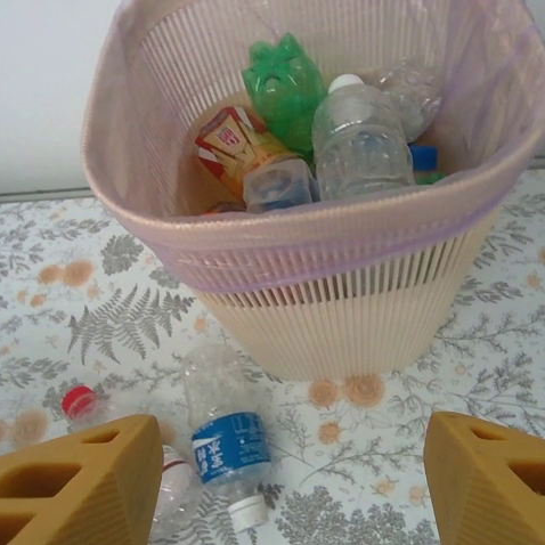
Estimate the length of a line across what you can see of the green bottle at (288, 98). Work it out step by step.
Actual size ≈ 5.6 cm
Opposite edges: (257, 112), (324, 84)
Apparent size = √((324 - 257)² + (112 - 84)²) = 73 px
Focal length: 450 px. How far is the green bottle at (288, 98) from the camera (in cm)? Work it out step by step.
Distance = focal length · actual size / apparent size = 450 · 5.6 / 73 = 34.5 cm
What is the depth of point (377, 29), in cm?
35.6
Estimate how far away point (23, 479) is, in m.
0.071
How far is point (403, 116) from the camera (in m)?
0.356
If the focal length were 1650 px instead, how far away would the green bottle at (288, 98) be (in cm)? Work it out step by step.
Distance = focal length · actual size / apparent size = 1650 · 5.6 / 73 = 126.6 cm
